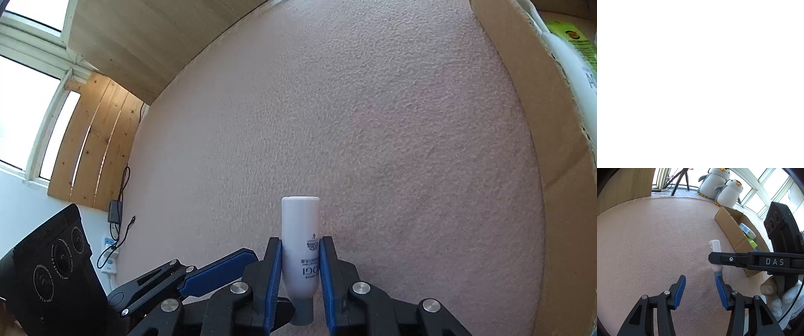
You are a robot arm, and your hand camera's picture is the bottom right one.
Question: If you measured straight from the pale pink textured mat at (649, 245) to the open brown cardboard box at (726, 221) with a ruler, what would you get? Reply in plain English.
Answer: Measured in 3D, the distance from the pale pink textured mat at (649, 245) to the open brown cardboard box at (726, 221) is 23.9cm.

Question: Give the depth of pixel (689, 228) relative to the camera. Reply in plain English.
Answer: In camera coordinates, pixel (689, 228) has a depth of 21.5cm.

Question: How far apart, point to point, are pixel (709, 209) and pixel (704, 254)? Reply in plain English.
Answer: In the real scene, pixel (709, 209) and pixel (704, 254) are separated by 25.2cm, point to point.

Question: So how far away from us is the open brown cardboard box at (726, 221) in this picture? Reply in plain English.
Answer: The camera is separated from the open brown cardboard box at (726, 221) by 23.9cm.

Question: Pixel (704, 254) is further than pixel (703, 282) by how much? Reply in plain English.
Answer: Pixel (704, 254) is more remote from the camera than pixel (703, 282) by 3.5cm.

Question: How far into the scene is pixel (716, 197), counting from the camera? Reply in plain English.
Answer: The camera sees pixel (716, 197) at a depth of 37.4cm.

Question: What's the 3D distance pixel (746, 244) to pixel (689, 228)? Reply in plain English.
Answer: The straight-line distance between pixel (746, 244) and pixel (689, 228) is 16.7cm.

Question: Which is closer to the camera if you compare pixel (661, 280) and the pale pink textured mat at (649, 245)? Reply in plain English.
Answer: Between pixel (661, 280) and the pale pink textured mat at (649, 245), the lens is nearest to pixel (661, 280).

